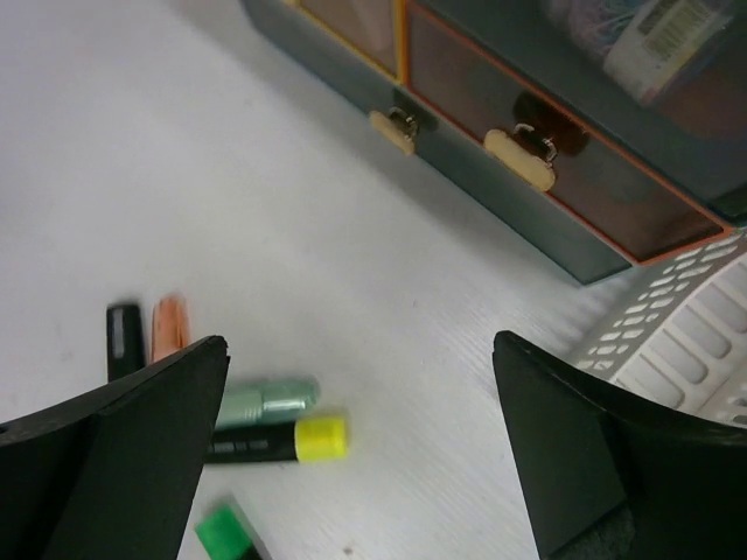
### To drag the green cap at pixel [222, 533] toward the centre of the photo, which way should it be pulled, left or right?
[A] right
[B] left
A

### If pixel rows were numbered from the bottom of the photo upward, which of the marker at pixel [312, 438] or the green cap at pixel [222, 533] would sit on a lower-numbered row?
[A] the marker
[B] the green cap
B

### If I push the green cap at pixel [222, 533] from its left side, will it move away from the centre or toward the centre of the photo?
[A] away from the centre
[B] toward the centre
B

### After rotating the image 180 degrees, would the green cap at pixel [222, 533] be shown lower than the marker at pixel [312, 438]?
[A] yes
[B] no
B

